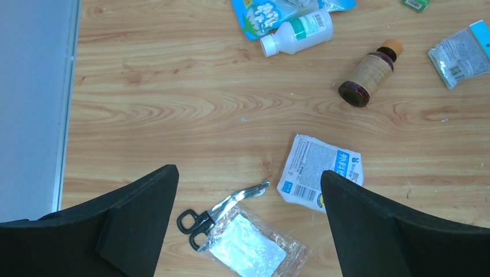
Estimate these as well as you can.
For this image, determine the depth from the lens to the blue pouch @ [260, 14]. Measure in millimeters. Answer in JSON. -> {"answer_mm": 381}
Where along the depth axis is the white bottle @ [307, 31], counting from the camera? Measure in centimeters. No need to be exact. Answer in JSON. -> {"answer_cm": 35}
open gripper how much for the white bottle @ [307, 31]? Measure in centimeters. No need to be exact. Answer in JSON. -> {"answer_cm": 4}
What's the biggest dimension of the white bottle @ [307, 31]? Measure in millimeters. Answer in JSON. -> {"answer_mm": 102}
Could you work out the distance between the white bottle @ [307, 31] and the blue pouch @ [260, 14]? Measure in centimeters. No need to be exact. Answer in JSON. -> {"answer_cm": 8}
